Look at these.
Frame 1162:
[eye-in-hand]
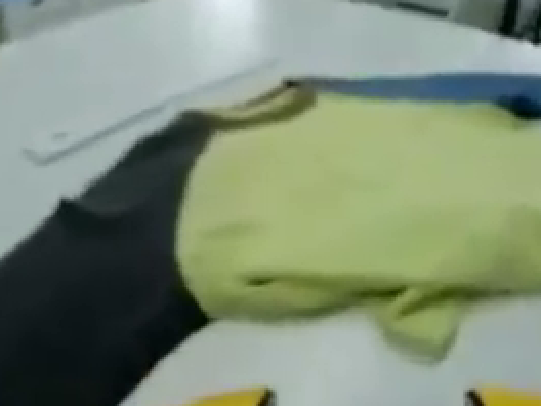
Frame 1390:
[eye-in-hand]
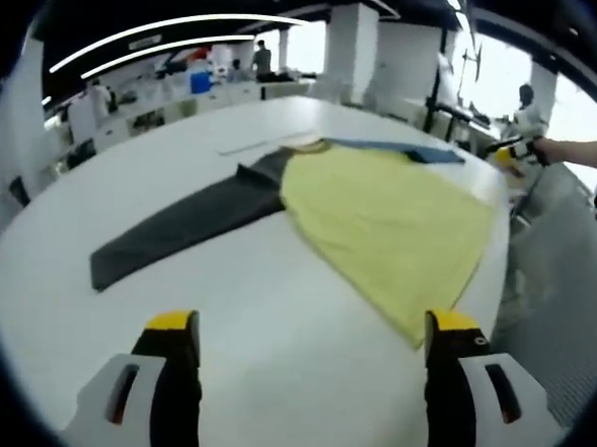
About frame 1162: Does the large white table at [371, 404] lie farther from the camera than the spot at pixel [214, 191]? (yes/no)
No
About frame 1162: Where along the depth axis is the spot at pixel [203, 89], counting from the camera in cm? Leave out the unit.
43.7
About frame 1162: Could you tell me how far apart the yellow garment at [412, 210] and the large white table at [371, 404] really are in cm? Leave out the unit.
12.5
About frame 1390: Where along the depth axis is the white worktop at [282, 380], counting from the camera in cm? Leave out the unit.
13.8
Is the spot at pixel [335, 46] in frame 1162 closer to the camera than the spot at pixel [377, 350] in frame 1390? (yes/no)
No
